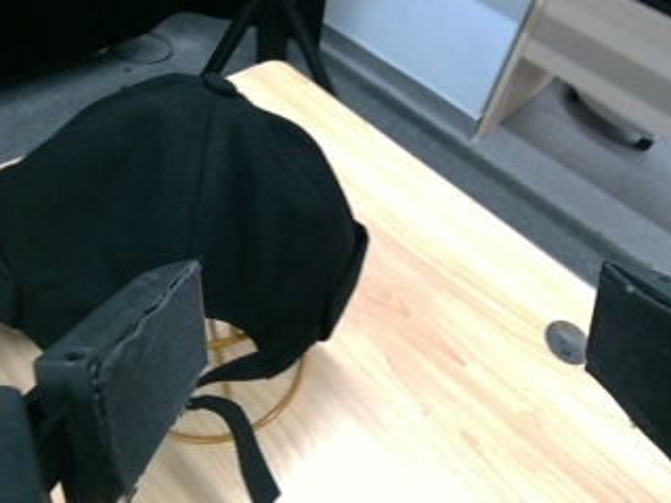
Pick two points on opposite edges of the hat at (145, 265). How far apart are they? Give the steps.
Physical span ~ 16.4 cm
Endpoints: (35, 341), (317, 148)
Span in the image = sqrt((317 - 35)**2 + (341 - 148)**2) = 342 px
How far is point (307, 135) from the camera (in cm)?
24.3
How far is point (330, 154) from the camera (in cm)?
57.7
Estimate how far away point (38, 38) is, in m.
1.329
